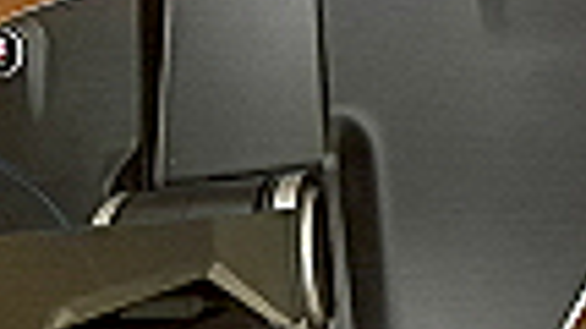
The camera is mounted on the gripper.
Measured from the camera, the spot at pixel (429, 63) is 16.0 inches away.
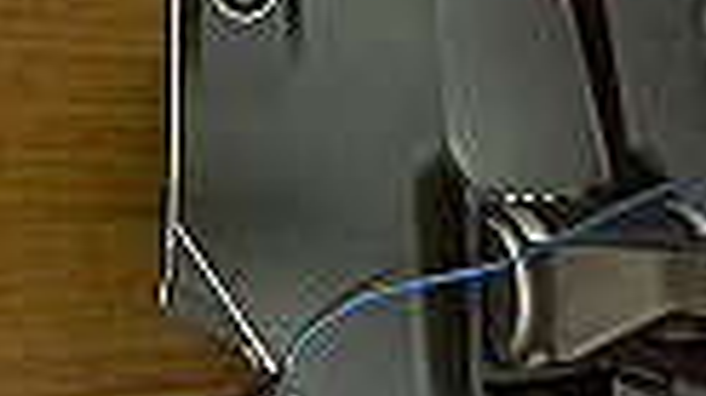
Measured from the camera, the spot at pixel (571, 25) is 21.6 inches away.
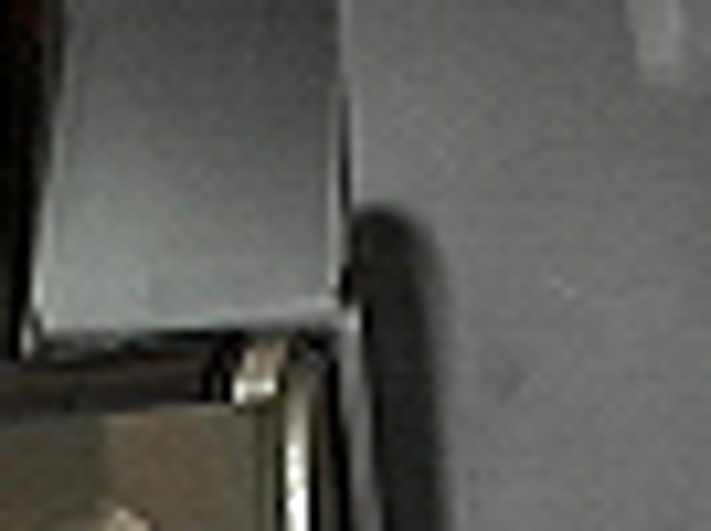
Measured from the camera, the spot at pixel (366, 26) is 17.3 inches away.
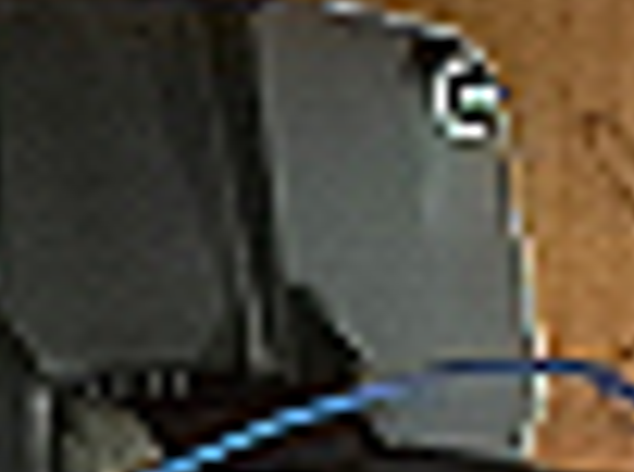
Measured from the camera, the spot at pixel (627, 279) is 56.6 inches away.
